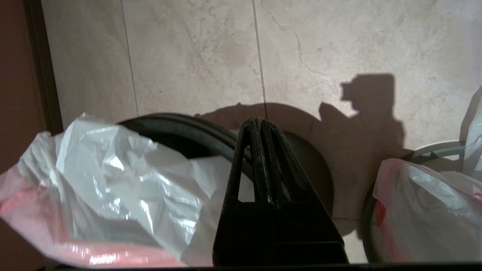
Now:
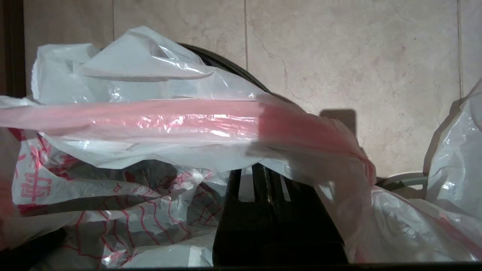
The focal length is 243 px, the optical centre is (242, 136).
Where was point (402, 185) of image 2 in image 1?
[435, 156]
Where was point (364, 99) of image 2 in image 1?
[388, 66]
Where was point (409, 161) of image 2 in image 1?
[442, 130]
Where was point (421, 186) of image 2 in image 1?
[457, 156]
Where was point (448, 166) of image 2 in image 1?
out of view
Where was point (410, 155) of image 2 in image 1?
[443, 123]
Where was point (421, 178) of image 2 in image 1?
[456, 147]
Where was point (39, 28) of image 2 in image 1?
[59, 29]
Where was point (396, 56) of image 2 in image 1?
[425, 11]
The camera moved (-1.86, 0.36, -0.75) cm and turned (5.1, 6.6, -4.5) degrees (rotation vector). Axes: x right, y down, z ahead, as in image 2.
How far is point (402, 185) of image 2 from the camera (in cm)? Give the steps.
Same point in image 1: (435, 156)
Lens distortion: small
Corrected for the turn = (435, 156) rotated by (-5.1, -6.6, 4.5) degrees = (392, 189)
Parallax in x = 392 - 402 = -10 px
Pixels from centre = 392 - 242 = 150 px
Depth = (focal length * move right - pixels from centre * move ahead) / parallax = (243 * (-1.86) - 150 * (-0.75)) / (-10) = (-451.98 - (-112.5)) / (-10) = -339.48 / (-10) = 33.9 cm
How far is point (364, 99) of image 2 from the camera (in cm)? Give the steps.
Same point in image 1: (388, 66)
Lens distortion: small
Corrected for the turn = (388, 66) rotated by (-5.1, -6.6, 4.5) degrees = (354, 102)
Parallax in x = 354 - 364 = -10 px
Pixels from centre = 354 - 242 = 112 px
Depth = (focal length * move right - pixels from centre * move ahead) / parallax = (243 * (-1.86) - 112 * (-0.75)) / (-10) = (-451.98 - (-84)) / (-10) = -367.98 / (-10) = 36.8 cm
